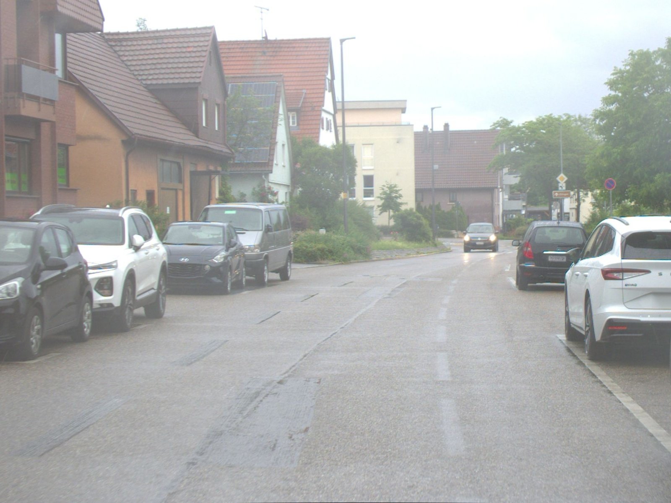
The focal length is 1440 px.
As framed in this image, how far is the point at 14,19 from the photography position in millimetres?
32752

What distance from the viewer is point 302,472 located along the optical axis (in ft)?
29.9

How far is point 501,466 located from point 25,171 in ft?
91.3

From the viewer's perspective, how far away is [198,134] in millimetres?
51142

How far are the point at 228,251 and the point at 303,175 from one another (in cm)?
4671

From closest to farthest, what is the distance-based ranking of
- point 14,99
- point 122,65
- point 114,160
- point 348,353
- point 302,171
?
point 348,353
point 14,99
point 114,160
point 122,65
point 302,171

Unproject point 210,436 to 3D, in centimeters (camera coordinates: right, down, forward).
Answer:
(-91, 133, 1043)

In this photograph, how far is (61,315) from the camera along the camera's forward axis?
50.0ft

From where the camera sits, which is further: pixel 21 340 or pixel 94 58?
pixel 94 58

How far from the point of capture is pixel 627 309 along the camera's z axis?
15154mm

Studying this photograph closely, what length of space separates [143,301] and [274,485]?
11219 mm

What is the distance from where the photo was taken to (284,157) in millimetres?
68754

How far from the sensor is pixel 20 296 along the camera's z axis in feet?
49.4

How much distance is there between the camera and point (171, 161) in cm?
4740

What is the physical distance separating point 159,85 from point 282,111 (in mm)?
8548

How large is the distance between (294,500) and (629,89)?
53.3 m

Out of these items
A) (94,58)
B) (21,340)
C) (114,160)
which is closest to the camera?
(21,340)

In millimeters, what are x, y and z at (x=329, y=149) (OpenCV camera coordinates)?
(-314, -5317, 74999)

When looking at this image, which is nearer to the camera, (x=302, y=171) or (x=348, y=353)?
(x=348, y=353)

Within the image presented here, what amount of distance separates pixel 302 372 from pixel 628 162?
4569 centimetres

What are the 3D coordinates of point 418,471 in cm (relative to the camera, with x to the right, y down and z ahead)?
(52, 137, 898)

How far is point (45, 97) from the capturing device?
116 feet

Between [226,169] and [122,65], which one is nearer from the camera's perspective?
[122,65]
